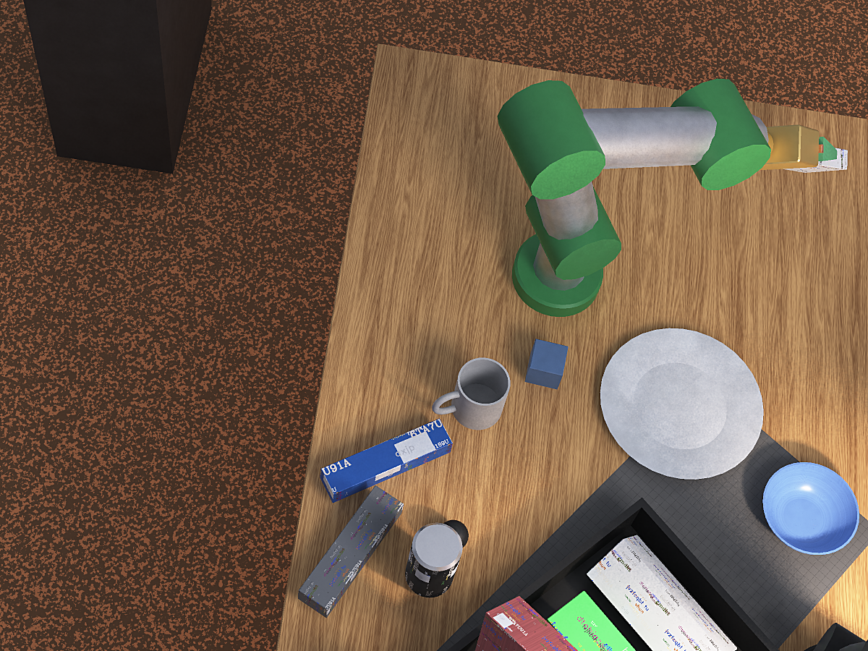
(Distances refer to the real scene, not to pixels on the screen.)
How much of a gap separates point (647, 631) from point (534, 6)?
73.72 inches

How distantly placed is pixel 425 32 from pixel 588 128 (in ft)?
5.219

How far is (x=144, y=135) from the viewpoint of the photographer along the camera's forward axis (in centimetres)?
310.4

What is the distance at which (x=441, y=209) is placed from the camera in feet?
7.802

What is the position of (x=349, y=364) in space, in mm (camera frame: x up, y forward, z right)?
(-56, 2241, -124)

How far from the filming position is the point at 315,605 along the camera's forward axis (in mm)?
2050

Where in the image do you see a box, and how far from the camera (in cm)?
(385, 460), 214.0 cm

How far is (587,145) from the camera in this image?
190.5 centimetres

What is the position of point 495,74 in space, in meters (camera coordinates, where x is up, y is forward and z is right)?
(0.408, 2.506, 0.100)

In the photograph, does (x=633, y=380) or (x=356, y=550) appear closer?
(x=356, y=550)

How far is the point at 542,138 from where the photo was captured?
75.10 inches

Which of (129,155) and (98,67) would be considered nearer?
(98,67)

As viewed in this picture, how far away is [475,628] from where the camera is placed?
200.0cm

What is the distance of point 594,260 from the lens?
219.6cm

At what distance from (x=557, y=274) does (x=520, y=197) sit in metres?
0.251

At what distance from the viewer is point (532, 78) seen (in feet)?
8.236

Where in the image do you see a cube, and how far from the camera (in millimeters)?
[546,364], 2217 millimeters

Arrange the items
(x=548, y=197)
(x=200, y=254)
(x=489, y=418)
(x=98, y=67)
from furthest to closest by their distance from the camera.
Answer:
(x=200, y=254), (x=98, y=67), (x=489, y=418), (x=548, y=197)

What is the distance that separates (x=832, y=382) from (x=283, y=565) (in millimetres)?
1097
